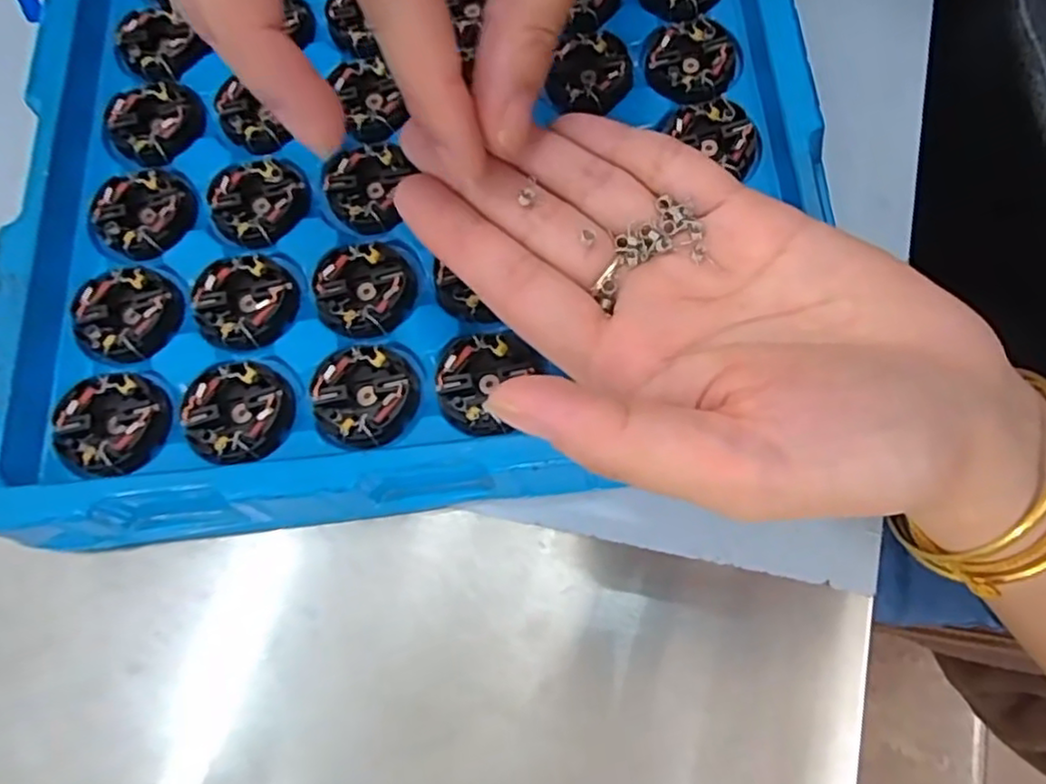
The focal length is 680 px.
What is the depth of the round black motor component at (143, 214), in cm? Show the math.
Endpoints: (89, 214), (197, 214)
Actual span ≈ 3.8 cm
Span in the image = 197 − 89 = 108 px
Depth = focal length × actual span / span in the image = 680 × 3.8 / 108 = 23.9 cm
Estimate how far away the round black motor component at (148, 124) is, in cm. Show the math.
Endpoints: (104, 124), (205, 124)
Actual span ≈ 3.7 cm
Span in the image = 205 − 104 = 101 px
Depth = focal length × actual span / span in the image = 680 × 3.7 / 101 = 24.9 cm
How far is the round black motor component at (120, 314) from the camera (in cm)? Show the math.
Endpoints: (70, 313), (184, 313)
Actual span ≈ 3.8 cm
Span in the image = 184 − 70 = 114 px
Depth = focal length × actual span / span in the image = 680 × 3.8 / 114 = 22.7 cm
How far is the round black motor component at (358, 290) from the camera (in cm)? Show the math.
Endpoints: (312, 289), (417, 289)
Actual span ≈ 3.5 cm
Span in the image = 417 − 312 = 105 px
Depth = focal length × actual span / span in the image = 680 × 3.5 / 105 = 22.7 cm
